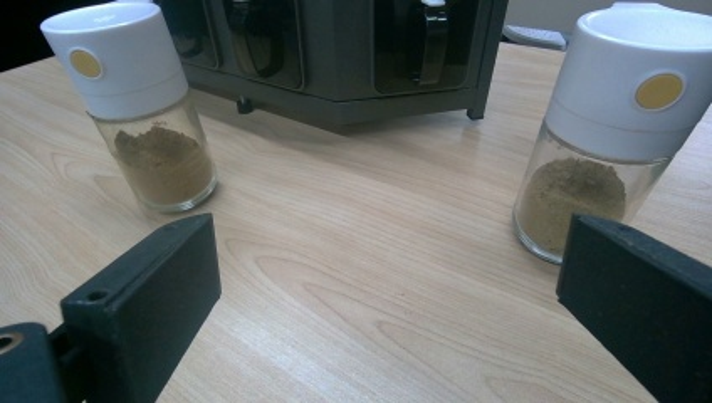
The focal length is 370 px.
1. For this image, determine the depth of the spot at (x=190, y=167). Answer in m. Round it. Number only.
0.22
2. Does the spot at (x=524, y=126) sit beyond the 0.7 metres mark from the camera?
no
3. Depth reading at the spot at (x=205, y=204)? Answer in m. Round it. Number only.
0.24
